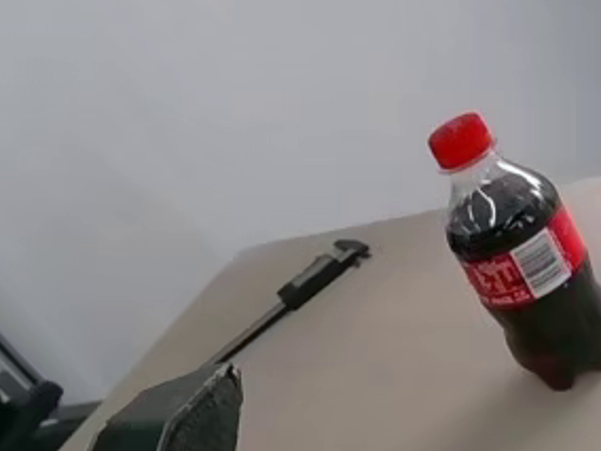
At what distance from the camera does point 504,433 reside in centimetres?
42.9

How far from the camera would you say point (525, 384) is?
0.449 m

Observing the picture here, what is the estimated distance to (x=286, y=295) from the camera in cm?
71.7

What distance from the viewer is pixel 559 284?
0.394 m

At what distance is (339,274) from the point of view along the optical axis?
718 mm

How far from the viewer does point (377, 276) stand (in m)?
0.680
